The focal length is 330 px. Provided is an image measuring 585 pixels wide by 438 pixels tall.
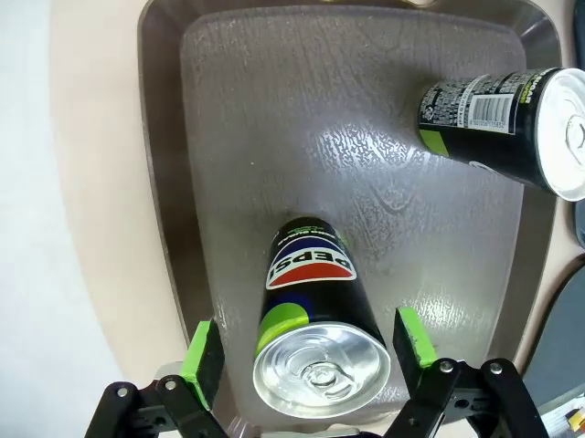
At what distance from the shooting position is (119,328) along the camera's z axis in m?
0.25

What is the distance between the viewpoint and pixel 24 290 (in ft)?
0.75

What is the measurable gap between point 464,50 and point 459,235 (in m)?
0.14

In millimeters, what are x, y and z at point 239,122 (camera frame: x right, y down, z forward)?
(-37, -69, 191)

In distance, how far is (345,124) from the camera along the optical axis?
196mm

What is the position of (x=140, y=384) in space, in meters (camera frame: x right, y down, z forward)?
(-0.154, 0.144, 0.272)

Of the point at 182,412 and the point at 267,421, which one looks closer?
the point at 182,412

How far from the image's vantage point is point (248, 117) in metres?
0.19

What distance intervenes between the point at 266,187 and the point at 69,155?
14.6 cm

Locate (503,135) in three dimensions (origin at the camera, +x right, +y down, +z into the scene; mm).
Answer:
(80, -39, 108)

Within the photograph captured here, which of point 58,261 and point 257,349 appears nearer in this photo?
point 257,349

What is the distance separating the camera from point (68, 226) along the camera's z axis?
8.25 inches

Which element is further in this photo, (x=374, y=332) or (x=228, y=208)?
(x=228, y=208)

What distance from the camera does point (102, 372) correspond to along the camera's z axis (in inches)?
10.47

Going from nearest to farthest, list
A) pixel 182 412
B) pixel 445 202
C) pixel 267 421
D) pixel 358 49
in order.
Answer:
1. pixel 182 412
2. pixel 358 49
3. pixel 445 202
4. pixel 267 421

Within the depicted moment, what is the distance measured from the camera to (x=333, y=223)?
21.9 centimetres

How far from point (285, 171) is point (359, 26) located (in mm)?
104

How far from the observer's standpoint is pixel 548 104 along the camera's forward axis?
84mm

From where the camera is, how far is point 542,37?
0.16m

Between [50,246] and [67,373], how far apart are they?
0.15m

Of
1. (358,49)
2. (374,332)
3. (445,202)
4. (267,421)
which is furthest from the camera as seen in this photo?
(267,421)

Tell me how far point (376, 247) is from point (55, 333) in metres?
0.30

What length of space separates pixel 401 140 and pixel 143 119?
6.27 inches
